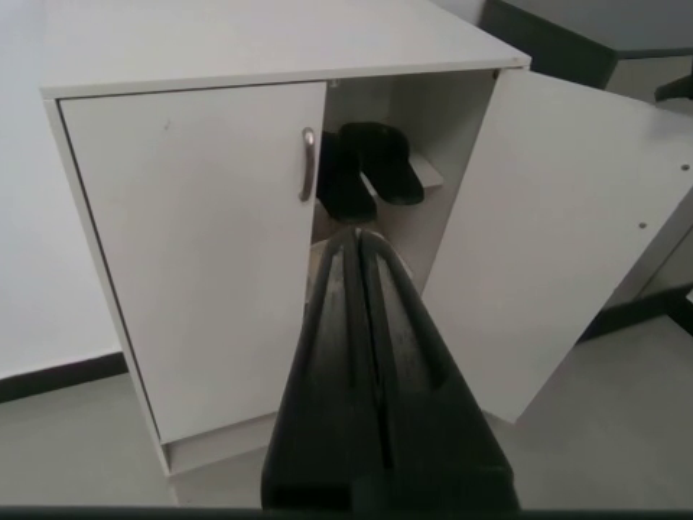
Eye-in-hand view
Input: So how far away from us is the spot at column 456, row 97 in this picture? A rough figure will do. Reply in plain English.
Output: It's 0.61 metres away.
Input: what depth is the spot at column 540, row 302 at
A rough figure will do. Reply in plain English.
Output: The camera is 0.66 metres from the spot at column 540, row 302.
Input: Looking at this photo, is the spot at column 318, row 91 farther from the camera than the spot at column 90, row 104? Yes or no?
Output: yes
